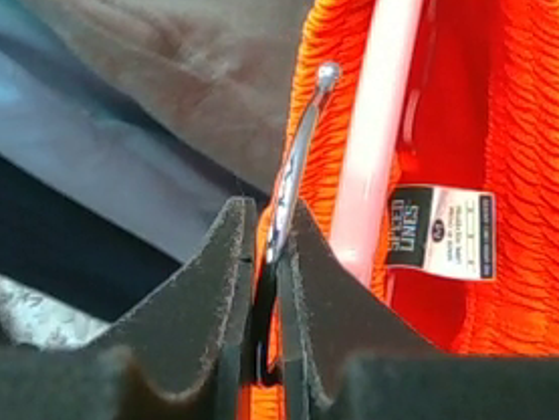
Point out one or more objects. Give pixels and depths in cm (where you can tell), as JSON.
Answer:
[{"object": "waistband", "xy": [515, 3]}, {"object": "pink bar", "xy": [386, 101], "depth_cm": 18.9}]

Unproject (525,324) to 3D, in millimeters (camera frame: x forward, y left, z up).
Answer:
(257, -78, -36)

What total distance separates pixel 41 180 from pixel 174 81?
12.7cm

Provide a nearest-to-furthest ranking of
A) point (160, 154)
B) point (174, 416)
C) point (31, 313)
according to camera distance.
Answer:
point (174, 416), point (160, 154), point (31, 313)

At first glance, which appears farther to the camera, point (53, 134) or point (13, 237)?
point (13, 237)

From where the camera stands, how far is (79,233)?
51.6cm

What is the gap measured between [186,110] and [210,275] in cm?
32.5

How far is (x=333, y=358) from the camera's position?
0.08 metres

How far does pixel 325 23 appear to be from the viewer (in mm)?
202

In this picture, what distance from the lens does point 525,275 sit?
0.826 ft

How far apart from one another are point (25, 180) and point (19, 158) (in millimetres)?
50

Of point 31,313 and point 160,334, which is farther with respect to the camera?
point 31,313

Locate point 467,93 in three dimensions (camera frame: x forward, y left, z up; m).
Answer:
(0.246, -0.059, 0.036)

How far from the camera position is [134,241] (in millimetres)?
540

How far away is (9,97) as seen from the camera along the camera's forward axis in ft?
1.30

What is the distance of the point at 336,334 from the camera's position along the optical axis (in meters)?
0.09

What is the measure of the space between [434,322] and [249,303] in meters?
0.18

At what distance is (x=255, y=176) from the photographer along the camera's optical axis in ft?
1.56
